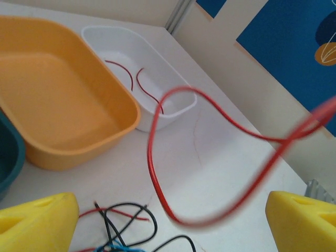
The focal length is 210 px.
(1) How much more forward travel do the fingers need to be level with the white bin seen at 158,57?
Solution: Roughly 42 centimetres.
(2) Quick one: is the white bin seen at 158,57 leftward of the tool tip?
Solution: Yes.
